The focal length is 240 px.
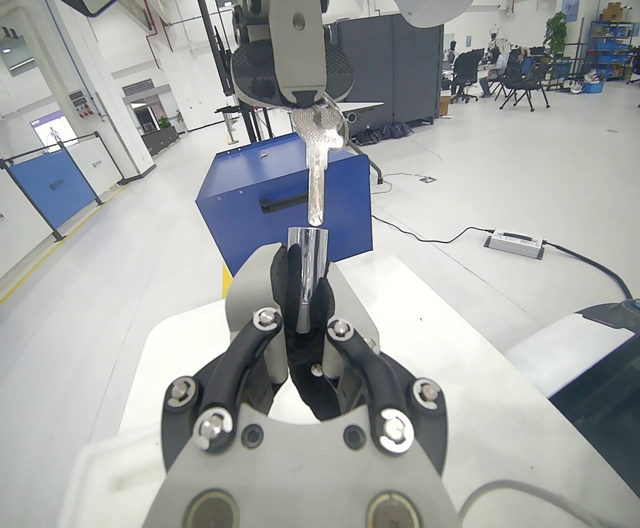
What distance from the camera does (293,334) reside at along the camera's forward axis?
0.377 ft

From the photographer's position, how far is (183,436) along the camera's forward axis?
61 millimetres

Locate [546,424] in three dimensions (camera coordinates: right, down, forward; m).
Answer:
(0.287, 0.186, 0.258)

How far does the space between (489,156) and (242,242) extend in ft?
10.37

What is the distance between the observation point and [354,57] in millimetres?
3327

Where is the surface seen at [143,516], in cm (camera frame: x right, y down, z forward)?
(-18.4, 28.0, 24.0)

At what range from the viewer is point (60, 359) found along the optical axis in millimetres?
1361

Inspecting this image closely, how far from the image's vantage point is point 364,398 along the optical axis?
0.235ft

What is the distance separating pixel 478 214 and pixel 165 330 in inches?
82.26

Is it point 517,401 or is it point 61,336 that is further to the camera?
point 61,336

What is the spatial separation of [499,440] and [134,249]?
2946 mm

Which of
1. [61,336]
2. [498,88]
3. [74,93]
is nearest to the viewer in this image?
[61,336]

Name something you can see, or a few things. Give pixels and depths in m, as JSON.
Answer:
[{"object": "blue box", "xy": [284, 199], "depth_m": 0.536}, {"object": "lock", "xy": [308, 270], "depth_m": 0.118}]

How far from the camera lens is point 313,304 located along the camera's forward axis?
0.380 ft

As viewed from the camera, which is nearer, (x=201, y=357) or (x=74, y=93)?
(x=201, y=357)

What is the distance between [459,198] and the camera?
1986 millimetres

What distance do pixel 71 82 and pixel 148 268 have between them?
15.836 ft

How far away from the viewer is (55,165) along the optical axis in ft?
11.04
